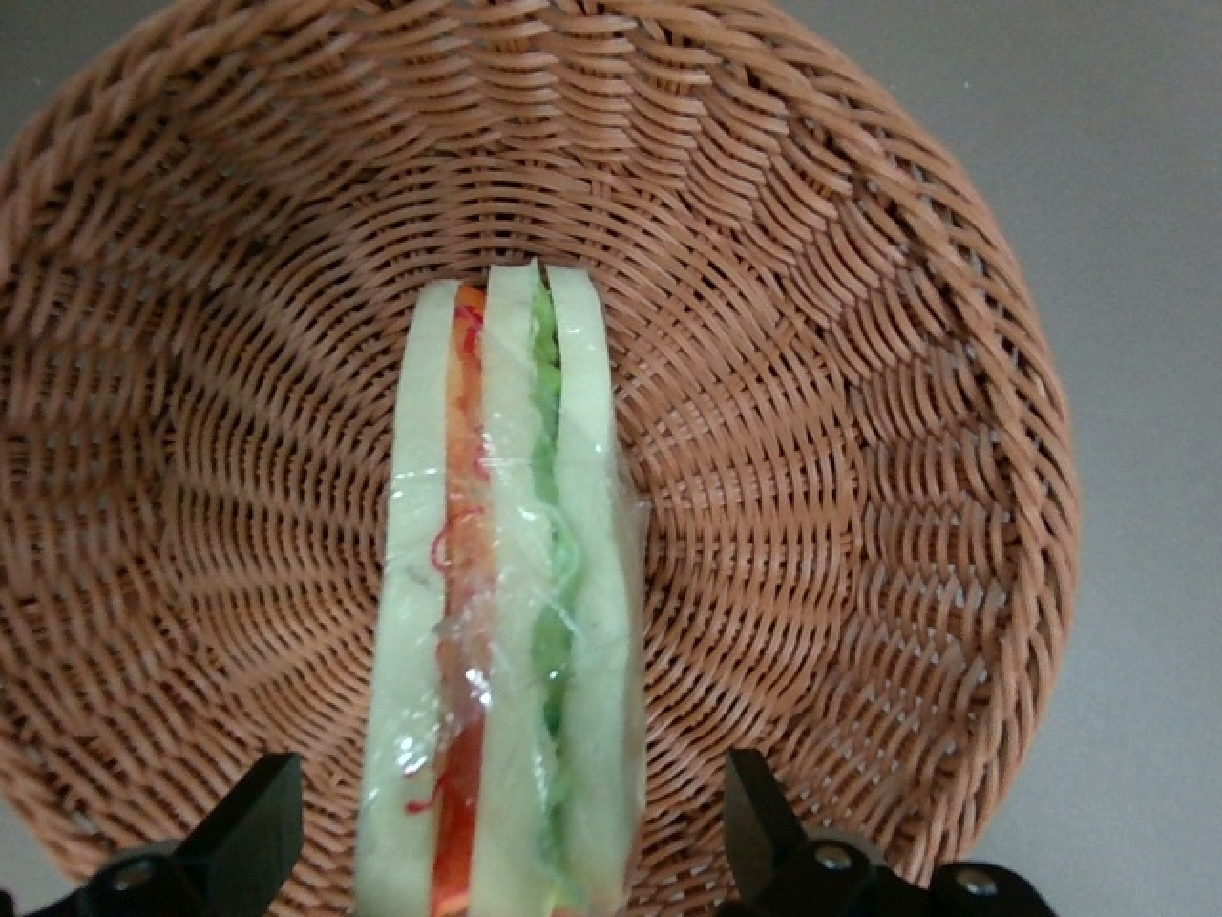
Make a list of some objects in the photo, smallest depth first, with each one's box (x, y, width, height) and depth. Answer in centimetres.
- wrapped sandwich: [355, 262, 288, 655]; 16.1 cm
- brown wicker basket: [0, 0, 1079, 915]; 22.2 cm

